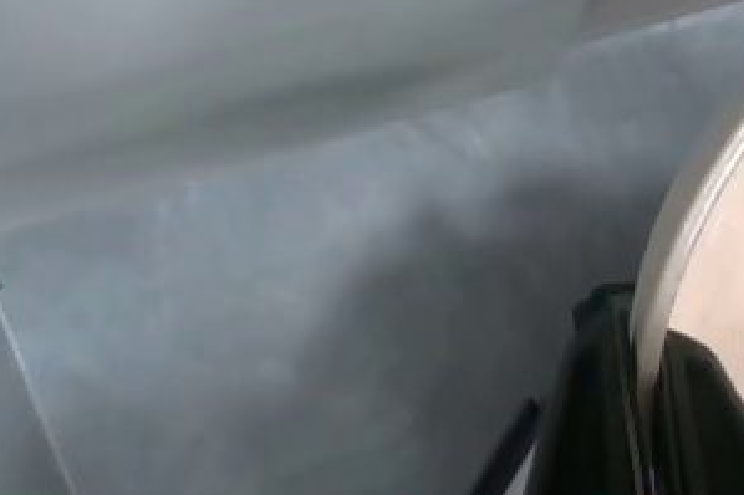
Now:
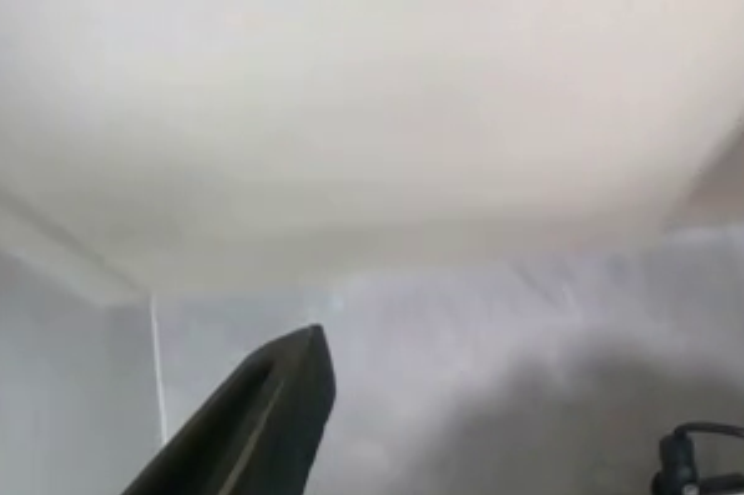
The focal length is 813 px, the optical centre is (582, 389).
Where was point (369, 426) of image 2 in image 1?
[263, 332]
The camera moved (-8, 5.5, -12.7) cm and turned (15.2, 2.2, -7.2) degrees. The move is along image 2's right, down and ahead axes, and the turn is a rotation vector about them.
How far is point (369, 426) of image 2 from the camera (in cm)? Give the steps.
Same point in image 1: (263, 332)
Lens distortion: small
Without the rotation = (263, 332) rotated by (-15.2, -2.2, 7.2) degrees = (219, 507)
Disparity in x = 219 - 369 = -150 px
Pixels from centre = 219 - 582 = -363 px
Depth = (focal length * move right - pixels from centre * move ahead) / disparity = (813 * (-8) - (-363) * (-12.7)) / (-150) = (-6504 - 4610.1) / (-150) = -11114.1 / (-150) = 74.1 cm
